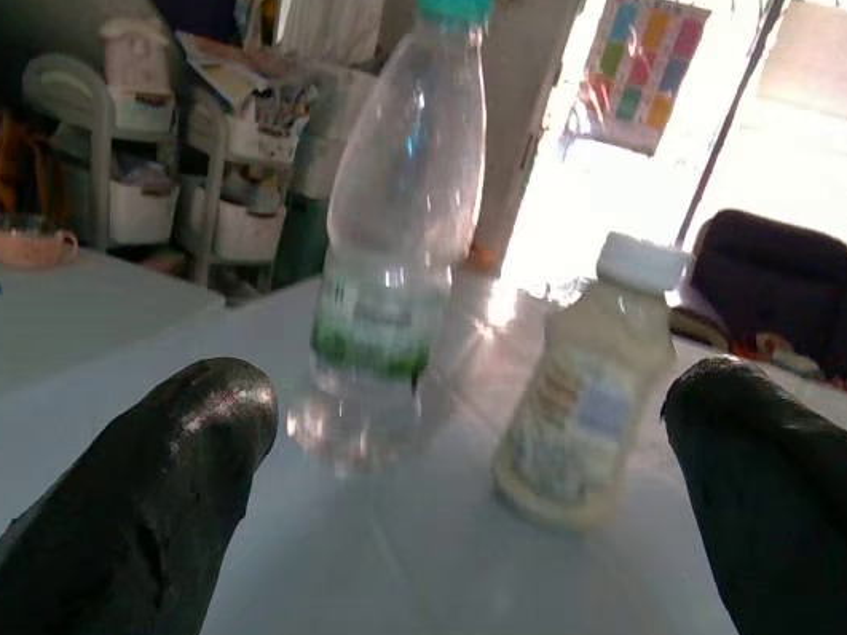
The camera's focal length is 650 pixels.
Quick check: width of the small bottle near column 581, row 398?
Roughly 4.9 cm
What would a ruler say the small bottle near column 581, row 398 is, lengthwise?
Roughly 12.5 cm
